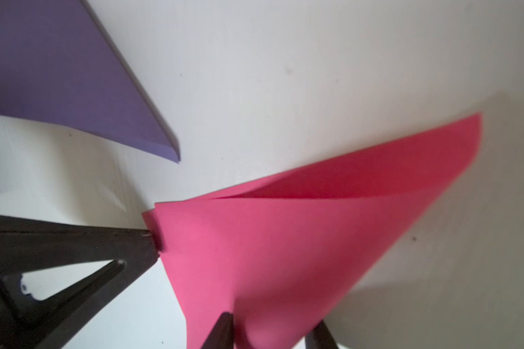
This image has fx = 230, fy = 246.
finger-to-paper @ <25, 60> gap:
14.6 cm
